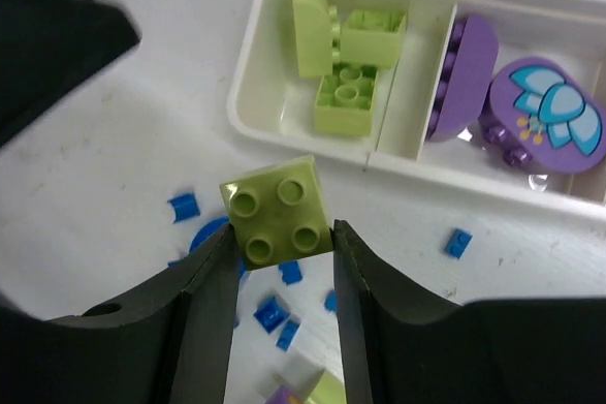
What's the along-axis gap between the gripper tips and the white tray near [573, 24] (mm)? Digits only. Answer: 98
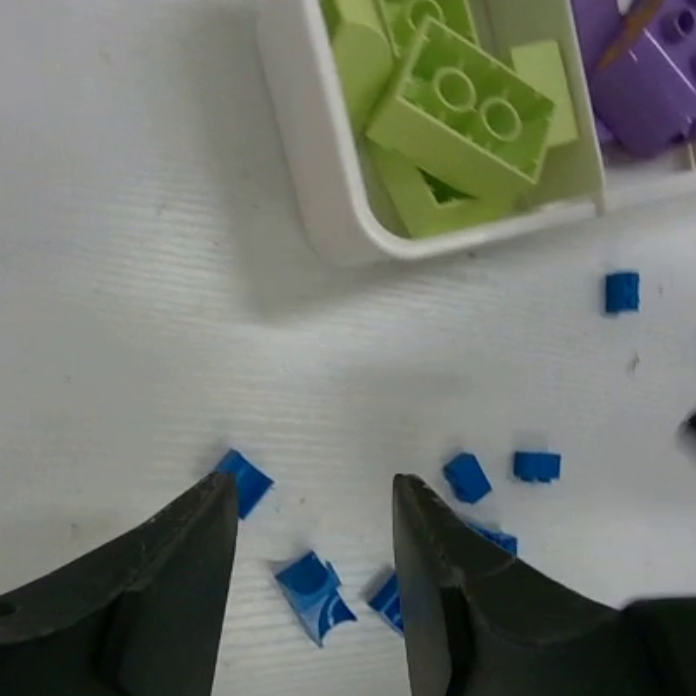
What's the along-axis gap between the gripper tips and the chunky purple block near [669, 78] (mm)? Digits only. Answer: 128
